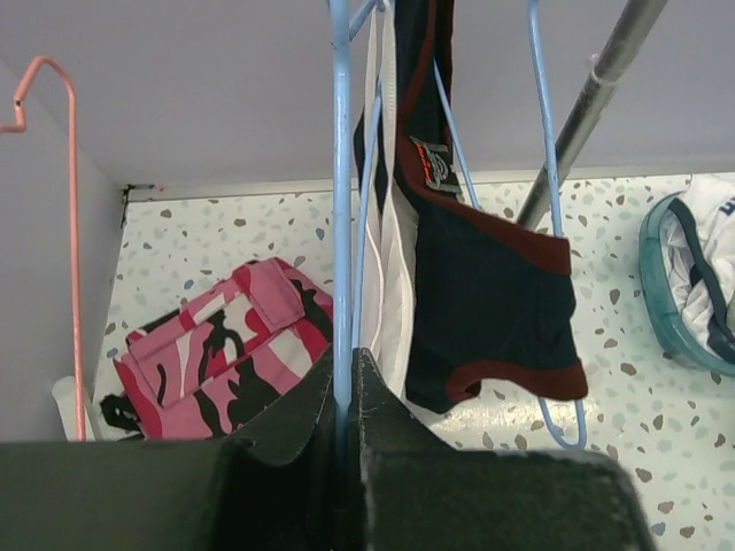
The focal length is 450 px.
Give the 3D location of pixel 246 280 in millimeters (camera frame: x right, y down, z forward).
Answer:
(-167, 2, 583)

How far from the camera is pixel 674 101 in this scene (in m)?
0.604

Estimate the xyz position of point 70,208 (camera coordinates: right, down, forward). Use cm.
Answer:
(-41.0, -9.6, 59.7)

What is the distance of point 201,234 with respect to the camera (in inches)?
26.12

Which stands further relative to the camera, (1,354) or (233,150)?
(233,150)

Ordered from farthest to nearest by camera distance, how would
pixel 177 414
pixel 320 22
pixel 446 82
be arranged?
pixel 177 414, pixel 320 22, pixel 446 82

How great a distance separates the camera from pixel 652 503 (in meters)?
0.520

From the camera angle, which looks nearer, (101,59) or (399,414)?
(399,414)

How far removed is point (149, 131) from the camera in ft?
1.984

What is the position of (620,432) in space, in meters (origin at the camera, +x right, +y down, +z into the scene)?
(0.306, 0.190, 0.551)

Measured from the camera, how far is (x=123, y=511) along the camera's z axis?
3.0 cm

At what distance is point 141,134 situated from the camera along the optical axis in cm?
61.1

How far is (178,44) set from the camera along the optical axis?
487 mm

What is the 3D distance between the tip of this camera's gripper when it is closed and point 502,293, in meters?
0.131

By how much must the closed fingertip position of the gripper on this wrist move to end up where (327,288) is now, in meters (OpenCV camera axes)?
(-0.057, -0.011, 0.479)

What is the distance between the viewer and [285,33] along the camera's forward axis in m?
0.483

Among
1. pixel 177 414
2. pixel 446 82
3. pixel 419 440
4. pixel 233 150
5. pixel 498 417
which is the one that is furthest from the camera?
pixel 233 150

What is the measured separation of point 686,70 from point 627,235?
22.4cm

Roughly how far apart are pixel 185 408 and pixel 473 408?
351 millimetres

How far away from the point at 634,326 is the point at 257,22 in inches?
23.59

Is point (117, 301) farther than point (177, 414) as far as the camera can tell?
Yes

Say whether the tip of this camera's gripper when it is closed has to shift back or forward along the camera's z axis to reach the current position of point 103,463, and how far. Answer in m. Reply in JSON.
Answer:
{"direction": "back", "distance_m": 0.116}

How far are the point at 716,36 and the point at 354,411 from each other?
0.657m

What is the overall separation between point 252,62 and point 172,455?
1.844 feet

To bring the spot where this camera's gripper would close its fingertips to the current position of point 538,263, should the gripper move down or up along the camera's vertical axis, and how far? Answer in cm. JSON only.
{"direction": "up", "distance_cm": 3.2}

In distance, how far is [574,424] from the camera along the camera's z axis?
55.6 centimetres
